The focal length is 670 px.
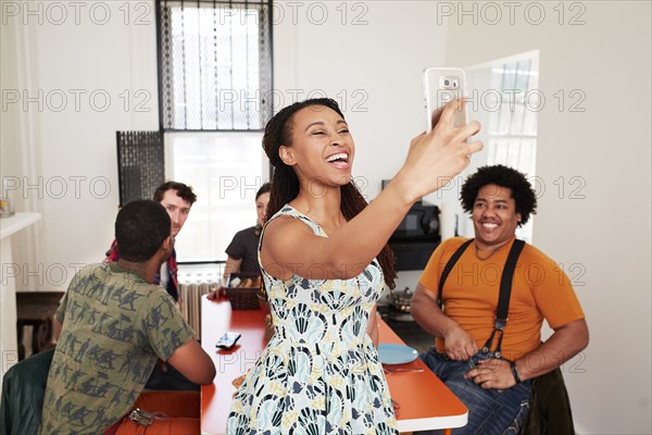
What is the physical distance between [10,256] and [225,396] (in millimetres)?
1770

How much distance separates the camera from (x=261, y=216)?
347 cm

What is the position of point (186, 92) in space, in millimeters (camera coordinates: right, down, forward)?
(-996, -888, 4770)

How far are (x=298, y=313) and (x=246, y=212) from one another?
12.0 ft

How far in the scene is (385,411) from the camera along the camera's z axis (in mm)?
1484

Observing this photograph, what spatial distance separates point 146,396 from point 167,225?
613mm

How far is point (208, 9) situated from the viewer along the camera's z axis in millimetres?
4742

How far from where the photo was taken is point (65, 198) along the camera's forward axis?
4676 millimetres

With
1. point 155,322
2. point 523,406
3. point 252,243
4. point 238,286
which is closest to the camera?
point 155,322

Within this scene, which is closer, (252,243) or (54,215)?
(252,243)

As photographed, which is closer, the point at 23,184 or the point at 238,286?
the point at 238,286

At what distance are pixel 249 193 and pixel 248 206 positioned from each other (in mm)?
99

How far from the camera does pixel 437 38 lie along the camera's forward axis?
5070 mm

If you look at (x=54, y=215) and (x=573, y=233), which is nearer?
(x=573, y=233)

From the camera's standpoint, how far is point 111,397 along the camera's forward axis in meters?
2.02

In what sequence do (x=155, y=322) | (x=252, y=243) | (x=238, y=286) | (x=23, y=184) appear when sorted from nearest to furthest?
(x=155, y=322) → (x=238, y=286) → (x=252, y=243) → (x=23, y=184)

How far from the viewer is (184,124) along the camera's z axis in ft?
15.8

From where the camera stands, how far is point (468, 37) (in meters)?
4.72

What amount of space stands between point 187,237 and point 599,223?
291 cm

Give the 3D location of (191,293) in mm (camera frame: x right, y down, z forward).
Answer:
(-898, 505, 4473)

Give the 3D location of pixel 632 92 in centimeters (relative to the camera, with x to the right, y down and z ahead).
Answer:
(136, -55, 296)

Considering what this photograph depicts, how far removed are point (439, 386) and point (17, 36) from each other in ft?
12.6

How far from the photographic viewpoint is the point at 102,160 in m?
4.69
